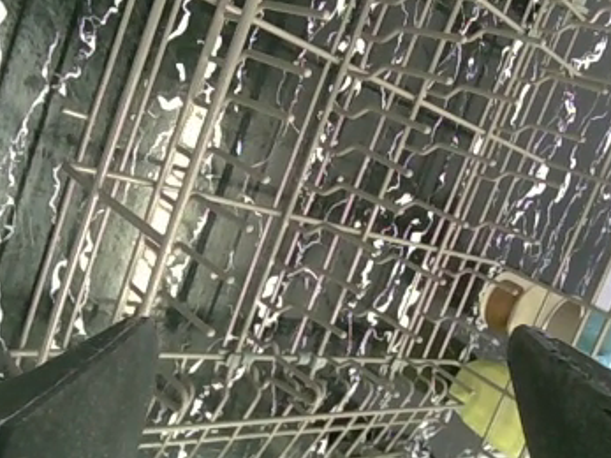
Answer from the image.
Input: Depth estimate for point [382, 353], please. (Unit: centimetres)
Output: 66.0 cm
Input: Depth estimate for point [85, 214], please. (Unit: centimetres)
Output: 42.0 cm
Input: Depth estimate for point [407, 129], please. (Unit: centimetres)
Output: 56.3 cm
Input: Depth estimate for point [360, 342], please. (Unit: centimetres)
Output: 63.3 cm
Input: Depth estimate for point [256, 236], please. (Unit: centimetres)
Output: 51.3 cm
Input: Depth estimate for point [442, 282], please. (Unit: centimetres)
Output: 66.4 cm
